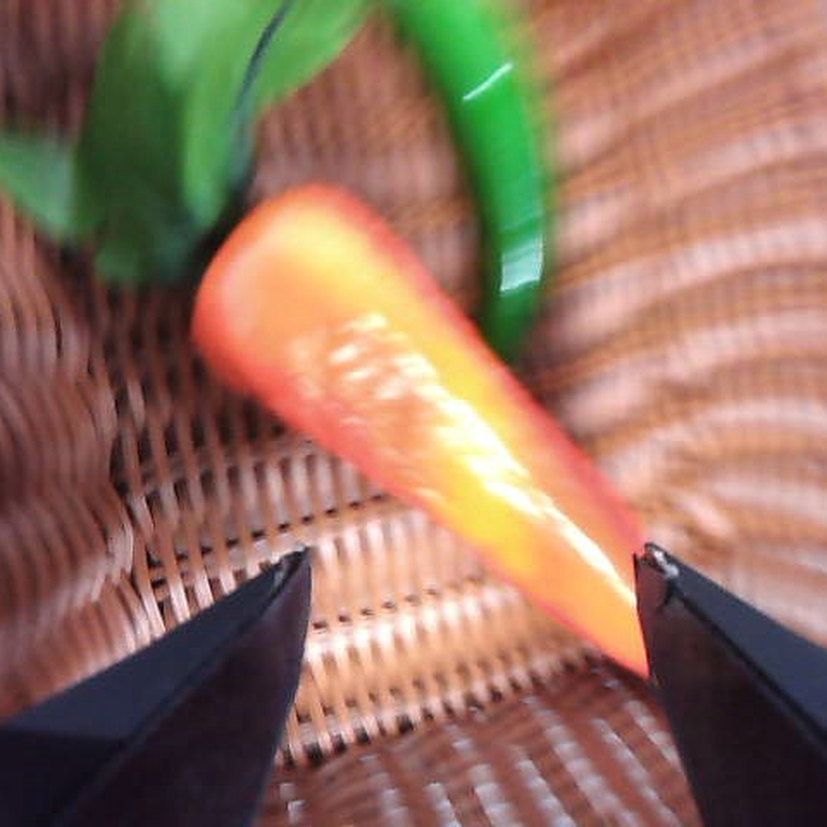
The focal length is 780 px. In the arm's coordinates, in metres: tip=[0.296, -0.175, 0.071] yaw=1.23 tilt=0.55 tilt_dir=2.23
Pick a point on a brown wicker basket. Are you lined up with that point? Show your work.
Brown wicker basket: at (748, 340)
Spot straight below the gripper: (403, 551)
Error right in the picture ≈ 0.078 m
Error up in the picture ≈ 0.049 m
Picture right, in the arm's axes = (cos(yaw), sin(yaw)) = (cos(1.23), sin(1.23)) = (0.334, 0.942)
Picture up, in the arm's axes = (-sin(yaw), cos(yaw)) = (-0.942, 0.334)
Move = error right × picture right + error up × picture up = 0.078 × (0.334, 0.942) + 0.049 × (-0.942, 0.334) = (-0.020, 0.090) m
Goal = tip + move = (0.296, -0.175) + (-0.020, 0.090) = (0.276, -0.085) m
Distance to move = √((-0.020)² + 0.090²) = 0.092 m
Lined up (within 0.02 m)? 0.092 ≥ 0.02, so no
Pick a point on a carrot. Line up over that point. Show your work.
Carrot: at (323, 319)
Spot straight below the gripper: (403, 551)
Error right in the picture ≈ -0.025 m
Error up in the picture ≈ 0.043 m
Picture right, in the arm's axes = (cos(yaw), sin(yaw)) = (cos(1.23), sin(1.23)) = (0.334, 0.942)
Picture up, in the arm's axes = (-sin(yaw), cos(yaw)) = (-0.942, 0.334)
Move = error right × picture right + error up × picture up = -0.025 × (0.334, 0.942) + 0.043 × (-0.942, 0.334) = (-0.049, -0.009) m
Goal = tip + move = (0.296, -0.175) + (-0.049, -0.009) = (0.247, -0.184) m
Distance to move = √((-0.049)² + (-0.009)²) = 0.050 m
Already lined up (within 0.02 m)? 0.050 ≥ 0.02, so no
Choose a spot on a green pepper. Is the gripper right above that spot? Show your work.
Green pepper: at (469, 47)
Spot straight below the gripper: (403, 551)
Error right in the picture ≈ 0.006 m
Error up in the picture ≈ 0.105 m
Picture right, in the arm's axes = (cos(yaw), sin(yaw)) = (cos(1.23), sin(1.23)) = (0.334, 0.942)
Picture up, in the arm's axes = (-sin(yaw), cos(yaw)) = (-0.942, 0.334)
Move = error right × picture right + error up × picture up = 0.006 × (0.334, 0.942) + 0.105 × (-0.942, 0.334) = (-0.097, 0.041) m
Goal = tip + move = (0.296, -0.175) + (-0.097, 0.041) = (0.199, -0.134) m
Distance to move = √((-0.097)² + 0.041²) = 0.105 m
Lined up (within 0.02 m)? 0.105 ≥ 0.02, so no
